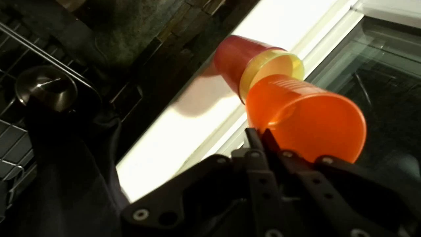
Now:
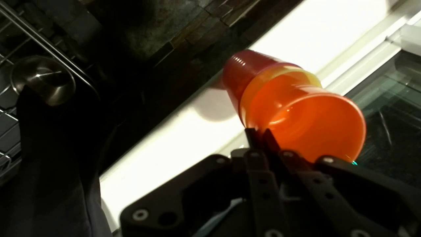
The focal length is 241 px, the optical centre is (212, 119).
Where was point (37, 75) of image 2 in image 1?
[38, 85]
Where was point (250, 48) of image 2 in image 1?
[233, 32]
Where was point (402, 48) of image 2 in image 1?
[364, 15]
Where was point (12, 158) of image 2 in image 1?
[25, 167]
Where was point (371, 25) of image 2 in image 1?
out of view
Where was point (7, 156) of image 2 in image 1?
[19, 166]
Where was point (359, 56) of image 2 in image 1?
[330, 26]
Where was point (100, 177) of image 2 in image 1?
[116, 166]
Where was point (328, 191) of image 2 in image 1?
on the gripper
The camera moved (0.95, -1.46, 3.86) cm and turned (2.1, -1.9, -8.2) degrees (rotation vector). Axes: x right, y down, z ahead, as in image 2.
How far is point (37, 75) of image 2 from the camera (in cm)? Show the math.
Same point in image 1: (38, 85)
Lens distortion: small
With the camera's turn undone = (38, 85) rotated by (-2.1, 1.9, 8.2) degrees = (57, 71)
Shift in x = 57 - 37 = 20 px
Pixels from centre = 57 - 212 = -155 px
Depth = (focal length * move right - pixels from centre * move ahead) / shift = (241 * 0.95 - (-155) * 3.86) / 20 = (228.95 - (-598.3)) / 20 = 827.25 / 20 = 41.4 cm
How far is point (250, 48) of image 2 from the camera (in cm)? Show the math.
Same point in image 1: (233, 32)
Lens distortion: small
With the camera's turn undone = (233, 32) rotated by (-2.1, 1.9, 8.2) degrees = (252, 46)
Shift in x = 252 - 250 = 2 px, too small to triangulate
Depth ≈ 29.0 cm
